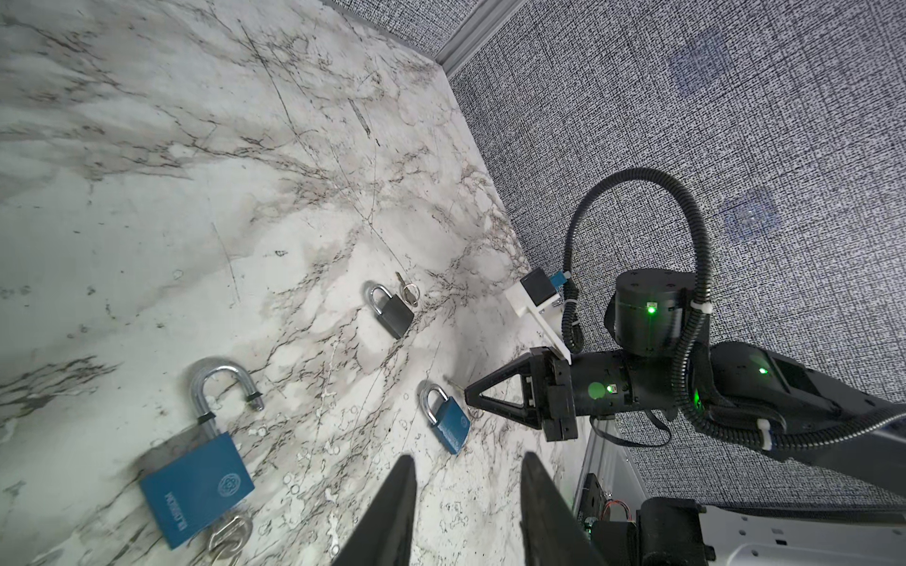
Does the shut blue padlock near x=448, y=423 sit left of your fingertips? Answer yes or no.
yes

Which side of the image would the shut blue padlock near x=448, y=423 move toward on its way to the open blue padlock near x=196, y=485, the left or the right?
left

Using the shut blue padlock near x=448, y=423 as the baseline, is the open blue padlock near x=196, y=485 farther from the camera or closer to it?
closer

